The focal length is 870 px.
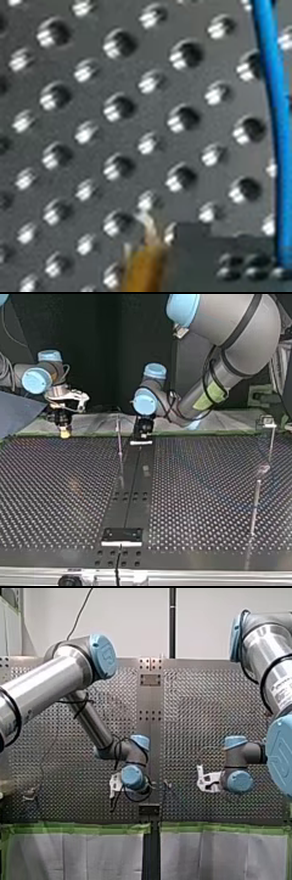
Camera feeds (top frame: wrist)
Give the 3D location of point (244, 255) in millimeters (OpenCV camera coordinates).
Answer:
(13, 15, 118)

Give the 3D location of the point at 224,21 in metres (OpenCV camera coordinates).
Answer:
(0.022, -0.035, 0.248)

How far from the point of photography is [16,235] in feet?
0.98

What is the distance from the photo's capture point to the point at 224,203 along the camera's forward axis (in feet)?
0.88

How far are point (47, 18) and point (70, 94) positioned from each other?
2.3 cm

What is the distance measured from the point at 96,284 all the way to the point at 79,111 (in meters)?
0.06

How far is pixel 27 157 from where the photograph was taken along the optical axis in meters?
0.28

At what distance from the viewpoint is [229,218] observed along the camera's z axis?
0.883ft

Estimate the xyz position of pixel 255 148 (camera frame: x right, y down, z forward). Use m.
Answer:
(0.032, 0.001, 0.257)

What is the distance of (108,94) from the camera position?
0.27m

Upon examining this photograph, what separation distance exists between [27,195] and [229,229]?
2.63 inches

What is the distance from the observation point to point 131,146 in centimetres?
27.0

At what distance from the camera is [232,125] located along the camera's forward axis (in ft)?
0.84

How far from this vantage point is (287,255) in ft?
0.38

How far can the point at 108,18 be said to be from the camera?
25.6cm
